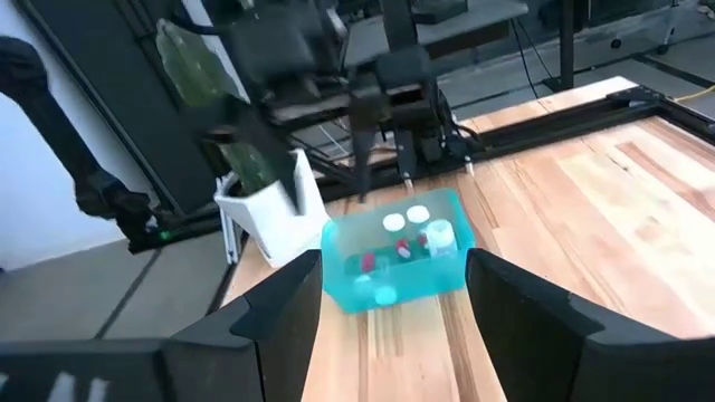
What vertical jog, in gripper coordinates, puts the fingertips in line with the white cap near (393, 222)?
down: 136 mm
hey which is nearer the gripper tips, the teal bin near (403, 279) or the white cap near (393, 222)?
teal bin
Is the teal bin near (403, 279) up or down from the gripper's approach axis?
down
